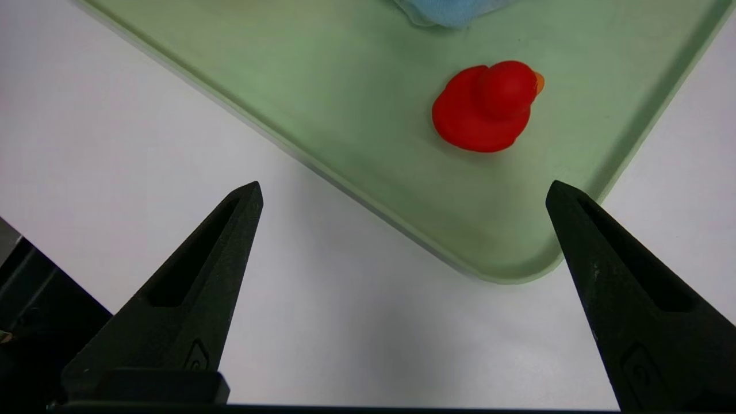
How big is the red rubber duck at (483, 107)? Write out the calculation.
Real span ≈ 4.5 cm
Endpoints: (463, 148), (506, 61)
Apparent span = √((506 − 463)² + (148 − 61)²) = 97 px
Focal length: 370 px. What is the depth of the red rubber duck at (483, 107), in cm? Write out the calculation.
Distance = focal length × real span / apparent span = 370 × 4.5 / 97 = 17.2 cm
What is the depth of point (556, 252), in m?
0.191
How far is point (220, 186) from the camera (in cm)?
22.3
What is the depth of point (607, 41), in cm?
20.3
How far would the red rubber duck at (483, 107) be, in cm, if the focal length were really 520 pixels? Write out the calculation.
Distance = focal length × real span / apparent span = 520 × 4.5 / 97 = 24.1 cm
